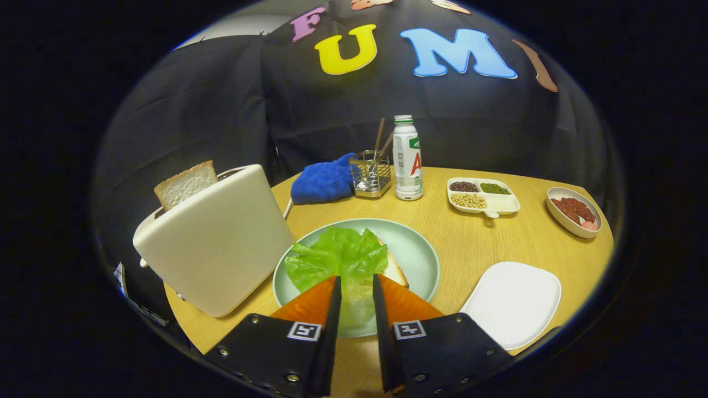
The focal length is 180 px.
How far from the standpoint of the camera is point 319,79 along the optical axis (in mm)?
594

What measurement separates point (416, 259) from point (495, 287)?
11.8cm

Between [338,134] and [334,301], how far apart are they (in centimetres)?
74.2

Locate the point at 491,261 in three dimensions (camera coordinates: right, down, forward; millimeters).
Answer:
(187, 91, 193)

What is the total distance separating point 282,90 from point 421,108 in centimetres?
72.8

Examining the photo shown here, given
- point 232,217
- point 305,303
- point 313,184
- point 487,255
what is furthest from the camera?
point 313,184

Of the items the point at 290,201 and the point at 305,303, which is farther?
the point at 290,201

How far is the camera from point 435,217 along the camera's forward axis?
32.0 cm

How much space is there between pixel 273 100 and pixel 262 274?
3.356ft

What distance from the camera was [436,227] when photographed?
29.3 centimetres

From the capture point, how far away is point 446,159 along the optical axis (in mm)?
556

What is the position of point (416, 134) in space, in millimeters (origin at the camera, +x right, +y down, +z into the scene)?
(119, -170, 335)

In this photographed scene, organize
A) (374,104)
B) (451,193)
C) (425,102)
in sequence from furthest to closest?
(374,104)
(425,102)
(451,193)

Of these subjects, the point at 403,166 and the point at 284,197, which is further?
the point at 284,197

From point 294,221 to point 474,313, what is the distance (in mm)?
381

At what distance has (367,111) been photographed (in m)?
0.594

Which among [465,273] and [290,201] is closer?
[465,273]

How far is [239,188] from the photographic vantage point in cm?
18.5

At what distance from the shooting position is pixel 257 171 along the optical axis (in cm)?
21.0

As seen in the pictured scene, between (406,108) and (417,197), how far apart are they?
38.6 cm

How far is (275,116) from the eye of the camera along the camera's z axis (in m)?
0.821

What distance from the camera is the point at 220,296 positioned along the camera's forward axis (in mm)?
150

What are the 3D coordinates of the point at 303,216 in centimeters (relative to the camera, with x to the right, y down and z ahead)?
(-12.6, 2.8, 39.8)
